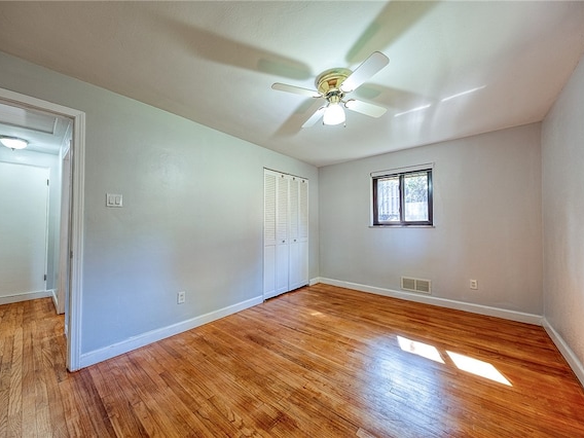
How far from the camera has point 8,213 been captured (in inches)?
127

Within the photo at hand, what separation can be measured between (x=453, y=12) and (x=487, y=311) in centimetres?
327

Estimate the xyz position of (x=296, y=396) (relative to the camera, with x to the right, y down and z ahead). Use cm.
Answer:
(2, 119, 158)

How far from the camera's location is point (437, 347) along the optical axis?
2262mm

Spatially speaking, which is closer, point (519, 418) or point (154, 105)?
point (519, 418)

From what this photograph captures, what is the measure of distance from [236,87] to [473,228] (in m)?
3.32

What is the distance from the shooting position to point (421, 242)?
11.7 ft

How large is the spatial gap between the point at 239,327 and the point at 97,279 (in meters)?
1.45

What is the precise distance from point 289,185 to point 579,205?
3146 mm

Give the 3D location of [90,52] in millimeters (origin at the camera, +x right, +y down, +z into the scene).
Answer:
(-1376, -1132, 1541)

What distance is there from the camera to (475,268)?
316 cm

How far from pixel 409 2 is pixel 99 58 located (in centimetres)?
199

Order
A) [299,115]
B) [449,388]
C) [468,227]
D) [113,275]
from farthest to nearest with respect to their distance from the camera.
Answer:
[468,227]
[299,115]
[113,275]
[449,388]

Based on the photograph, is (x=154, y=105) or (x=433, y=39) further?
(x=154, y=105)

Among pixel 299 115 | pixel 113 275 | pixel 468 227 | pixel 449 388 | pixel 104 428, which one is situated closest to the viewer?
pixel 104 428

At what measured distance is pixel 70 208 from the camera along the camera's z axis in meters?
1.84

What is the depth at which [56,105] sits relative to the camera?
173cm

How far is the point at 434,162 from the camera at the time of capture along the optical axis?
345cm

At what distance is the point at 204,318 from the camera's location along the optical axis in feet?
8.78

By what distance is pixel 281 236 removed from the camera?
3853 millimetres

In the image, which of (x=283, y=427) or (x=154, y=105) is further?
(x=154, y=105)

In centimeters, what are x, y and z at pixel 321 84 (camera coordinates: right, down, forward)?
(22, -104, 183)

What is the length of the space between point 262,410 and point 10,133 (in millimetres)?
4172
